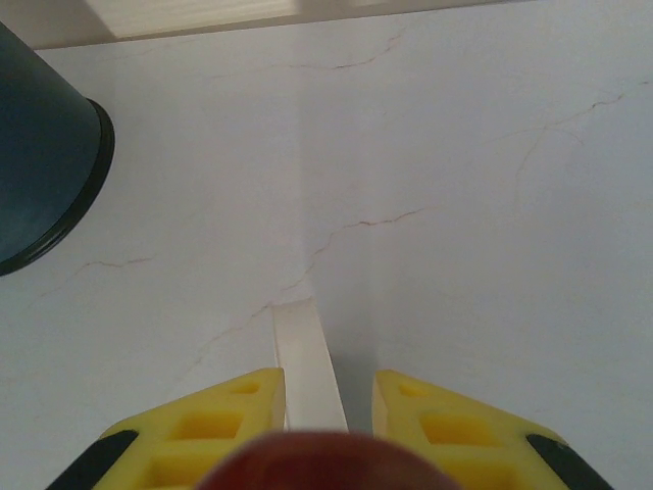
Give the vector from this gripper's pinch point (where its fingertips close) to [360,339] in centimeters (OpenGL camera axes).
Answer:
(2.3, -3.0, -17.5)

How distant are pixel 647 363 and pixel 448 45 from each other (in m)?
0.287

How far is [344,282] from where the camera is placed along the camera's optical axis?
0.289 m

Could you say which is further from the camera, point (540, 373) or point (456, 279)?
point (456, 279)

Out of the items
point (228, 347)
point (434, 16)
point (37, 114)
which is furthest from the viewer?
point (434, 16)

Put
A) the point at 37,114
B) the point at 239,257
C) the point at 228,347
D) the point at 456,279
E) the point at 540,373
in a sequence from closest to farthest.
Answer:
1. the point at 540,373
2. the point at 456,279
3. the point at 228,347
4. the point at 239,257
5. the point at 37,114

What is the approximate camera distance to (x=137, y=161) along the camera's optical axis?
0.405 m

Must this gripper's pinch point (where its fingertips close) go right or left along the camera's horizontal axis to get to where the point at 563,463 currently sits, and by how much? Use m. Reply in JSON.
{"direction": "right", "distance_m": 0.033}

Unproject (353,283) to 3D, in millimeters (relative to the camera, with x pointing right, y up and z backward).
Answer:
(21, -27, -287)

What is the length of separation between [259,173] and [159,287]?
0.422 ft

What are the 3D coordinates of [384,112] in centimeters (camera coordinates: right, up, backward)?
(5.1, 11.3, -34.4)

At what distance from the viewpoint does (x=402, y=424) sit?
0.223 feet

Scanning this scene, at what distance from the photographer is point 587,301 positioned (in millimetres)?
241

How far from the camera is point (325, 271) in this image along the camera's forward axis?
0.297 meters

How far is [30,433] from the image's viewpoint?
309mm

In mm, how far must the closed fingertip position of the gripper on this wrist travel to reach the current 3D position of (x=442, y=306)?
186

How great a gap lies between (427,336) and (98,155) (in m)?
0.363

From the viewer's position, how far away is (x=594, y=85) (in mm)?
300

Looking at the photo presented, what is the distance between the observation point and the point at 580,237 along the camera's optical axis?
0.844 feet

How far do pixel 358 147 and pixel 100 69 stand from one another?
371 mm

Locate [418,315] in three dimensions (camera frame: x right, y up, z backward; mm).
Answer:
(62, -47, -265)

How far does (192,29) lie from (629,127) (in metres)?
0.459

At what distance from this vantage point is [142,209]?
374 mm

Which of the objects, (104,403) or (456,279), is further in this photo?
(104,403)

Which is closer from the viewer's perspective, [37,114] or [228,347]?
[228,347]

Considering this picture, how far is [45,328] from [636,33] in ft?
1.779

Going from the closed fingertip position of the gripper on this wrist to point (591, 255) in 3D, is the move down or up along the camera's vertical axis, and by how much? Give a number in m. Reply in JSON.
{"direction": "up", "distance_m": 0.027}
